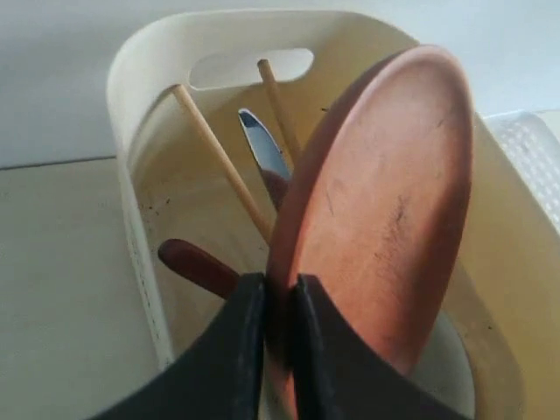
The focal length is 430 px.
What's the camera's distance to the spot at pixel (43, 296)? Reply in plain English. Answer: 24.9 centimetres or so.
Work out how far the spot at pixel (522, 350) is from the camera's viewpoint. Reply in plain English. Answer: 21.8 centimetres, roughly.
How far from the camera would you say the spot at pixel (495, 24) is? Reply in plain English. Answer: Estimated at 30.8 centimetres.
From where the camera stands, is the spot at pixel (453, 37) or the spot at pixel (69, 373) closer? Reply in plain English. Answer: The spot at pixel (69, 373).
Which is the closer of the two, the spot at pixel (119, 133) or the spot at pixel (129, 352)? Reply in plain English. Answer: The spot at pixel (119, 133) is nearer the lens.
